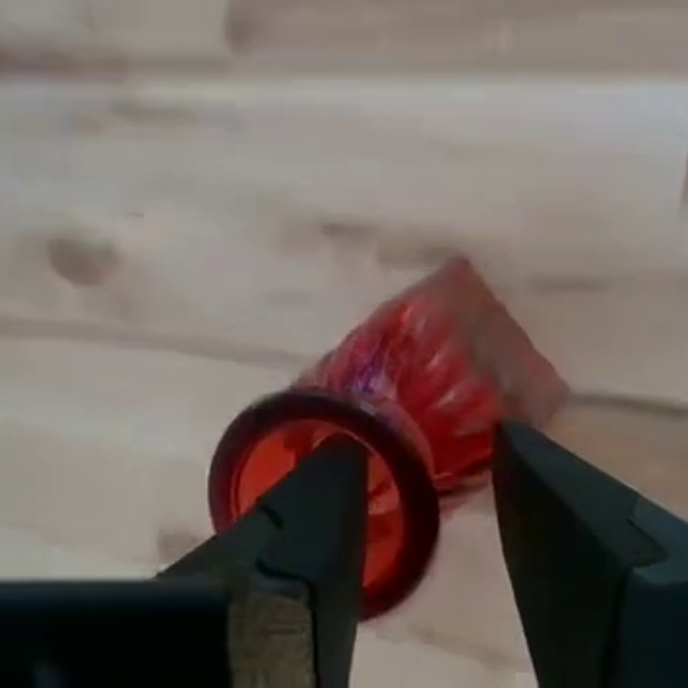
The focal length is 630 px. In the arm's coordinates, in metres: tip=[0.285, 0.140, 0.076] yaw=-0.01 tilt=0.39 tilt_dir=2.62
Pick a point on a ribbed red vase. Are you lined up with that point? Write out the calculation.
Ribbed red vase: pixel (435, 371)
Where the gripper would land: (432, 447)
Offset right in the image ≈ -0.003 m
Offset up in the image ≈ 0.010 m
Image right, in the arm's axes = (cos(yaw), sin(yaw)) = (cos(-0.01), sin(-0.01)) = (1.000, -0.010)
Image up, in the arm's axes = (-sin(yaw), cos(yaw)) = (0.010, 1.000)
Move = offset right × image right + offset up × image up = -0.003 × (1.000, -0.010) + 0.010 × (0.010, 1.000) = (-0.003, 0.010) m
New position = tip + move = (0.285, 0.140) + (-0.003, 0.010) = (0.282, 0.150) m
Length of the move = √((-0.003)² + 0.010²) = 0.010 m
Lined up (within 0.02 m)? 0.010 < 0.02, so yes
